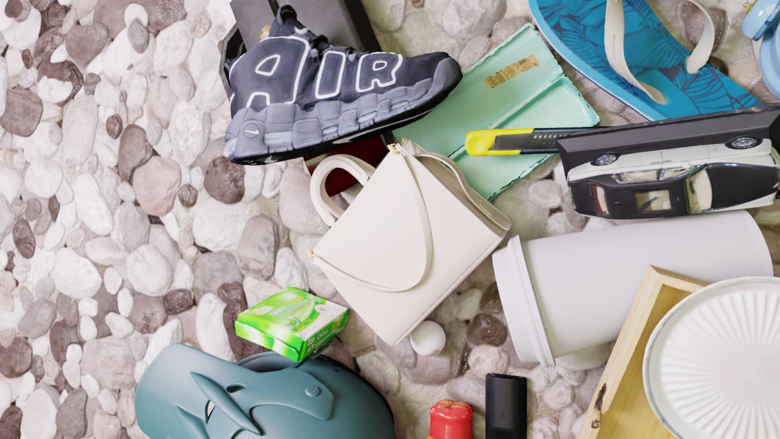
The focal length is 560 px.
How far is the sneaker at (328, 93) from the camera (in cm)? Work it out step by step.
Opposite edges: (230, 109), (460, 67)
Actual size across the view ≈ 24.0 cm
Size in the image = √((460 - 230)² + (109 - 67)²) = 234 px
Distance from the camera = focal length · actual size / size in the image = 560 · 24.0 / 234 = 57.4 cm
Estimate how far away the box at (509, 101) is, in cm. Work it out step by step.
Opposite edges: (394, 136), (537, 31)
Actual size across the view ≈ 19.4 cm
Size in the image = √((537 - 394)² + (136 - 31)²) = 177 px
Distance from the camera = focal length · actual size / size in the image = 560 · 19.4 / 177 = 61.4 cm
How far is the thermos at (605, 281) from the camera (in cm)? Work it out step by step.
Opposite edges: (504, 316), (755, 221)
Actual size across the view ≈ 25.4 cm
Size in the image = √((755 - 504)² + (316 - 221)²) = 268 px
Distance from the camera = focal length · actual size / size in the image = 560 · 25.4 / 268 = 53.1 cm
